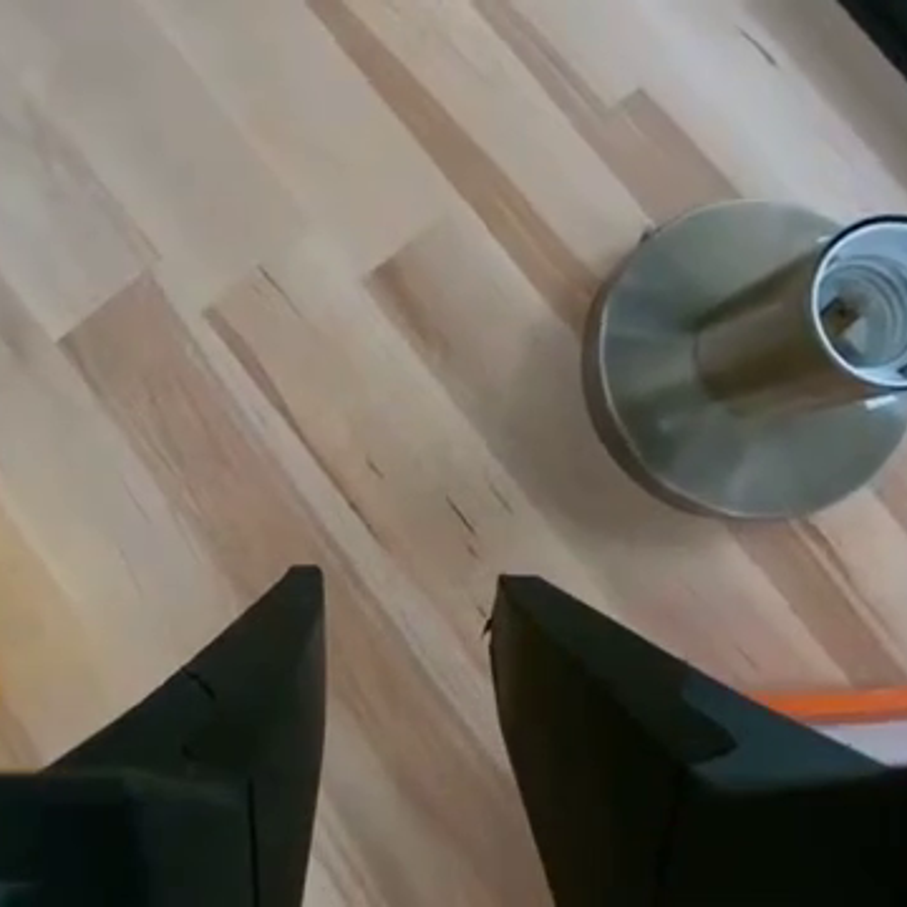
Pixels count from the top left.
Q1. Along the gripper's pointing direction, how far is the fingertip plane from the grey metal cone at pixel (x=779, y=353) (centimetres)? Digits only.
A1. 10.9

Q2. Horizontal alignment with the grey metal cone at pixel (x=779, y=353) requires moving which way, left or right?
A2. right

